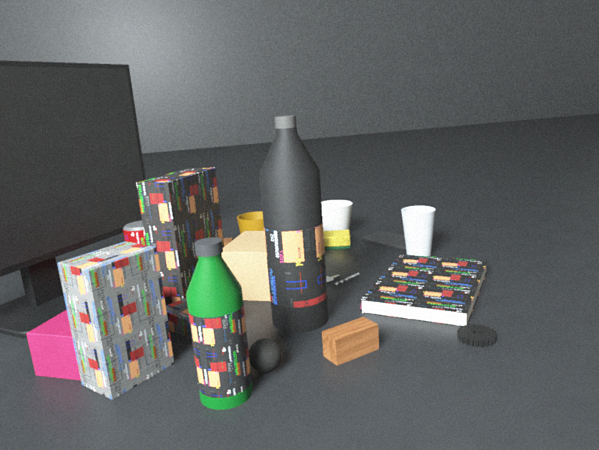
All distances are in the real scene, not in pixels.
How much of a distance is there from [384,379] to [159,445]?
0.265 metres

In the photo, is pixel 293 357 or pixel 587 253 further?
pixel 587 253

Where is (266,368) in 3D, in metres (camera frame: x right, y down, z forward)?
(-0.040, 0.178, 0.615)

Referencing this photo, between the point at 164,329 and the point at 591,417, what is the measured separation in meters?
0.500

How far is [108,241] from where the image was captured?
51.97 inches

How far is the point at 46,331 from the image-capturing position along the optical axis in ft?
2.134

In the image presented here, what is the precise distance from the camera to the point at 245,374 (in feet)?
1.875

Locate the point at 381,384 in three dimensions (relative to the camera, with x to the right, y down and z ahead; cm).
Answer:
(9.7, 18.9, 59.0)

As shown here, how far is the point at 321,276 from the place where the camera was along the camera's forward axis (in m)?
0.733

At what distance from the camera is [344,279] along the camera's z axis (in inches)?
36.69

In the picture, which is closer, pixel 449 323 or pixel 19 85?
pixel 449 323

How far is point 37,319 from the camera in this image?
82.7 centimetres

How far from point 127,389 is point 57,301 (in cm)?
37.1

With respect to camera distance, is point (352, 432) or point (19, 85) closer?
point (352, 432)

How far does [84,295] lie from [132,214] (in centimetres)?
51.1

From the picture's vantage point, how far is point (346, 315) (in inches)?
30.71

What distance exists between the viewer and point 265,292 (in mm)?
853
